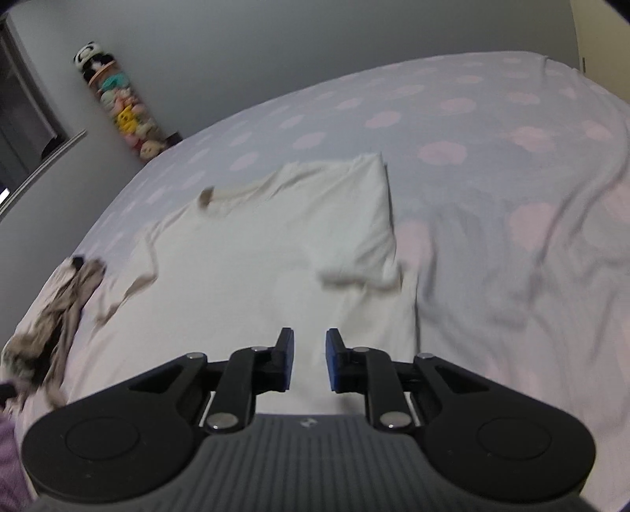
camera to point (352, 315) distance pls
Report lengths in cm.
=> 27.7 cm.
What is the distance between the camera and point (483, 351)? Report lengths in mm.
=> 198 mm.
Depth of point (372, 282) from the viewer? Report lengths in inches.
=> 11.4 in.
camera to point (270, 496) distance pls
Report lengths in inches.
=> 1.5 in.
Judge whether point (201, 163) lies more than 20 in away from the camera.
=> Yes.
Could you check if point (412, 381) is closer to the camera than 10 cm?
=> Yes.
